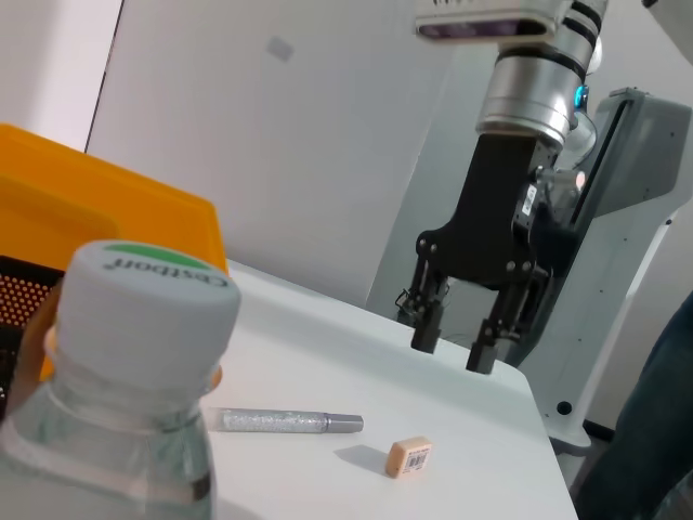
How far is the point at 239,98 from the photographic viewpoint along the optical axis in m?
0.815

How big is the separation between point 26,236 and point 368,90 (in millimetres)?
508

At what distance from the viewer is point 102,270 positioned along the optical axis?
11.3 centimetres

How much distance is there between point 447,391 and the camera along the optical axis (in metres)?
0.626

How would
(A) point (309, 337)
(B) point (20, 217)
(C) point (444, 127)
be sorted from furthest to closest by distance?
(C) point (444, 127)
(A) point (309, 337)
(B) point (20, 217)

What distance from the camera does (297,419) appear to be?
45.1cm

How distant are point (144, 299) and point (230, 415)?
12.99 inches

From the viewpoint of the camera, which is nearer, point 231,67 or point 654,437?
point 231,67

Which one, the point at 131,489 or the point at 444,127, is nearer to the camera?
the point at 131,489

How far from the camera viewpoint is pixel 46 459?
0.118 metres

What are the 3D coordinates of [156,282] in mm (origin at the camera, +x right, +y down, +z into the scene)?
(-32, 3, 116)

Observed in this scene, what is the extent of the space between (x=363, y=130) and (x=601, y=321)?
1.357 metres

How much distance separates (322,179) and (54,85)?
1.047ft

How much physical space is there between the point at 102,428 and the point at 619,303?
1.961 meters

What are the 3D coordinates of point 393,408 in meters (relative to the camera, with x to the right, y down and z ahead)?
(0.046, 0.121, 0.546)

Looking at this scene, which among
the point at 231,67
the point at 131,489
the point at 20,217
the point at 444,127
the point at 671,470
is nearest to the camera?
the point at 131,489

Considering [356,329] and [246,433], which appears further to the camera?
[356,329]

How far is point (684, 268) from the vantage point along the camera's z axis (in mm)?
2462

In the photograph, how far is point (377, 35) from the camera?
0.785m

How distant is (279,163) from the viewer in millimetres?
828

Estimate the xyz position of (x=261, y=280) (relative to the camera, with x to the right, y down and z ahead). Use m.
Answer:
(-0.091, 0.020, 0.777)

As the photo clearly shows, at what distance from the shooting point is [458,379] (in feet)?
2.194

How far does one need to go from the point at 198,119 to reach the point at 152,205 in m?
0.354
